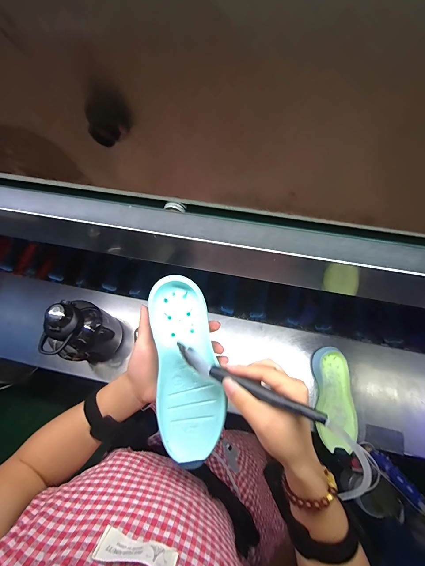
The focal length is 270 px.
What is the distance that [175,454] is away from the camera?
0.32 meters

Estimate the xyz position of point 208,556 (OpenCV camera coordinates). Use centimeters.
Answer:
(-0.4, 24.8, 24.0)

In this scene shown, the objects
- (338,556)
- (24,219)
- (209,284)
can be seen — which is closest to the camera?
(338,556)

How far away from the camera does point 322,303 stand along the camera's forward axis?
0.87m

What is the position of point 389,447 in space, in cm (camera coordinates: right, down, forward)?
(41.9, 38.9, 62.8)

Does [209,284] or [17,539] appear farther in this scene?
[209,284]

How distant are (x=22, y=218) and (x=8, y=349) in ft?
1.56

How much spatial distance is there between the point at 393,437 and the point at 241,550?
44.9cm

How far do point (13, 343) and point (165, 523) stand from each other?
76.3 centimetres

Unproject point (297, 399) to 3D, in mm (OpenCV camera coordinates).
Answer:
(81, 110, 250)

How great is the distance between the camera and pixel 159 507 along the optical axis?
268mm

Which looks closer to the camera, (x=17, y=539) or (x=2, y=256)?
(x=17, y=539)

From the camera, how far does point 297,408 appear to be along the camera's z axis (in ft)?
0.80

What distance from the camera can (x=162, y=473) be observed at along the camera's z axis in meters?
0.33

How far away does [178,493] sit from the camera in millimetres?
302

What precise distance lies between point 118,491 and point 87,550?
0.215 feet

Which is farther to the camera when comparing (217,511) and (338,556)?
(217,511)

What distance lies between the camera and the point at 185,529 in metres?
0.26

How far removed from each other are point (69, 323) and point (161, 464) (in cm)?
34.8

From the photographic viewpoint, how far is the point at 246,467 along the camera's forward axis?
1.712 ft

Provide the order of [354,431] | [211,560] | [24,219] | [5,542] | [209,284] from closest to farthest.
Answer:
1. [5,542]
2. [211,560]
3. [24,219]
4. [354,431]
5. [209,284]

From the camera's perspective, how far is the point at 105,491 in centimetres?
27.8

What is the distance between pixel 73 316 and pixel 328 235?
512mm
